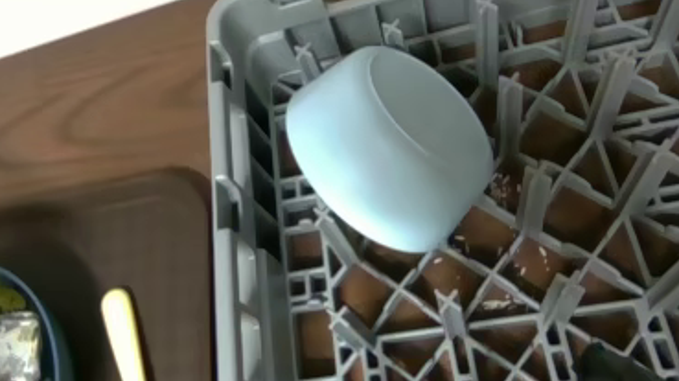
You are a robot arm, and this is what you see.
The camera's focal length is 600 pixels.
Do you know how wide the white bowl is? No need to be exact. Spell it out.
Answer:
Ten centimetres
